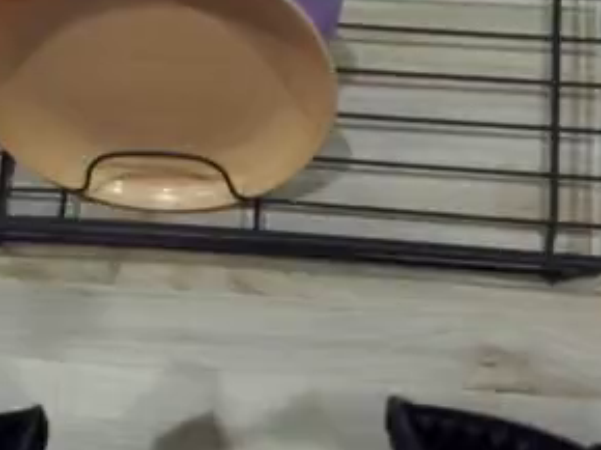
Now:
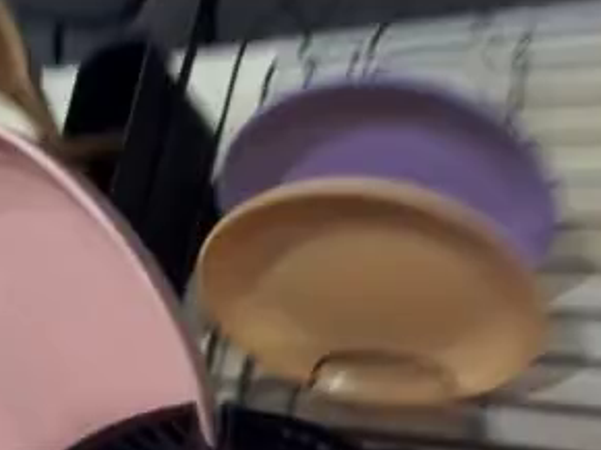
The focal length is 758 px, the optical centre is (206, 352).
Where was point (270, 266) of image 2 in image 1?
[35, 47]
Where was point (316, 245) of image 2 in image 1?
[91, 21]
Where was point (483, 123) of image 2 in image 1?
out of view
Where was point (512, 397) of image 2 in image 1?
[283, 199]
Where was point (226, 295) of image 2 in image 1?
out of view
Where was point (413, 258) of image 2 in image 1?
[200, 39]
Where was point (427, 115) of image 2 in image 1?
out of view
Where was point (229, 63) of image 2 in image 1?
out of view
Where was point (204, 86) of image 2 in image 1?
out of view
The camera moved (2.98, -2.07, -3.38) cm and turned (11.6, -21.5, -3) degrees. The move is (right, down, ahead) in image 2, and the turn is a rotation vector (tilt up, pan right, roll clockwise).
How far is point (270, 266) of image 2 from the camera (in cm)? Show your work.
Same point in image 1: (35, 47)
Lens distortion: small
Without the rotation = (35, 47) rotated by (-11.6, 21.5, 3) degrees = (337, 217)
Parallax in x = 337 − 270 = 67 px
Pixels from centre = 337 − 206 = 131 px
Depth = (focal length × move right − pixels from centre × move ahead) / parallax = (758 × 2.98 − 131 × (-3.38)) / 67 = (2258.84 − (-442.78)) / 67 = 2701.62 / 67 = 40.3 cm
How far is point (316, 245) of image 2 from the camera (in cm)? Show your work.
Same point in image 1: (91, 21)
Lens distortion: small
Without the rotation = (91, 21) rotated by (-11.6, 21.5, 3) degrees = (391, 190)
Parallax in x = 391 − 316 = 75 px
Pixels from centre = 391 − 206 = 185 px
Depth = (focal length × move right − pixels from centre × move ahead) / parallax = (758 × 2.98 − 185 × (-3.38)) / 75 = (2258.84 − (-625.3)) / 75 = 2884.14 / 75 = 38.5 cm
